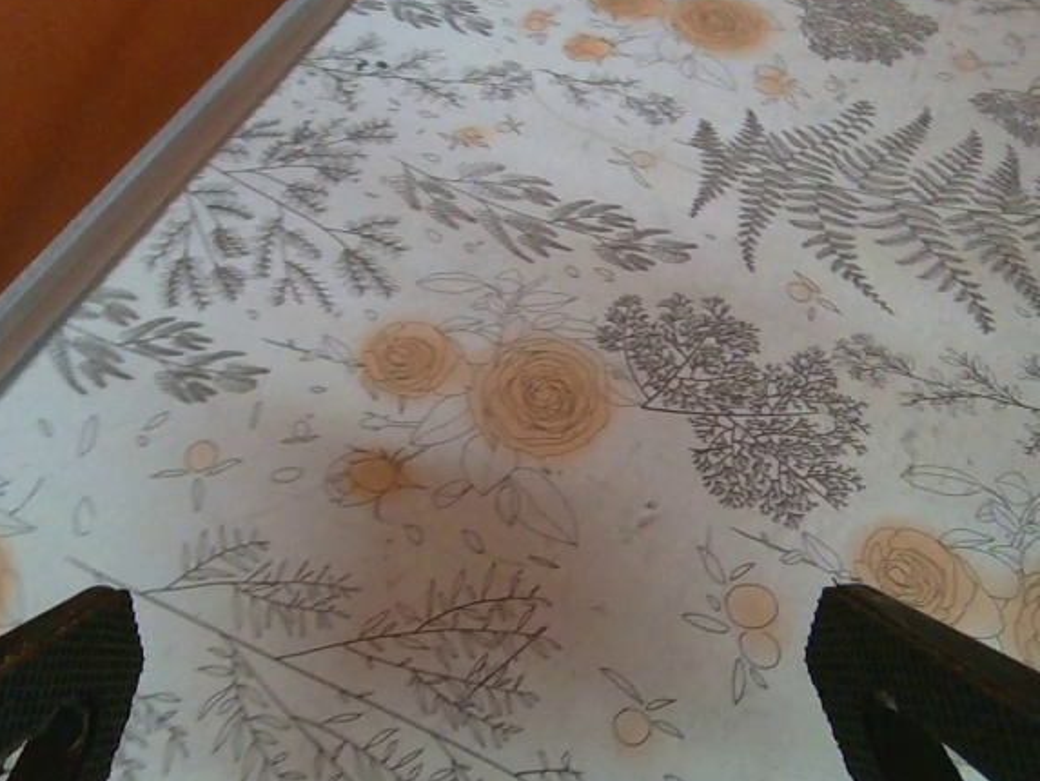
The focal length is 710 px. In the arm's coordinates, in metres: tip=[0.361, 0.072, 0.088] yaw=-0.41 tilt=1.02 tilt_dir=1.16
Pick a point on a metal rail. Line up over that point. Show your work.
Metal rail: at (97, 244)
Where the gripper would land: (471, 704)
Error right in the picture ≈ -0.134 m
Error up in the picture ≈ 0.153 m
Picture right, in the arm's axes = (cos(yaw), sin(yaw)) = (cos(-0.41), sin(-0.41)) = (0.917, -0.399)
Picture up, in the arm's axes = (-sin(yaw), cos(yaw)) = (0.399, 0.917)
Move = error right · picture right + error up · picture up = -0.134 · (0.917, -0.399) + 0.153 · (0.399, 0.917) = (-0.062, 0.194) m
New position = tip + move = (0.361, 0.072) + (-0.062, 0.194) = (0.299, 0.266) m
Length of the move = √((-0.062)² + 0.194²) = 0.204 m
Already lined up (within 0.02 m)? 0.204 ≥ 0.02, so no
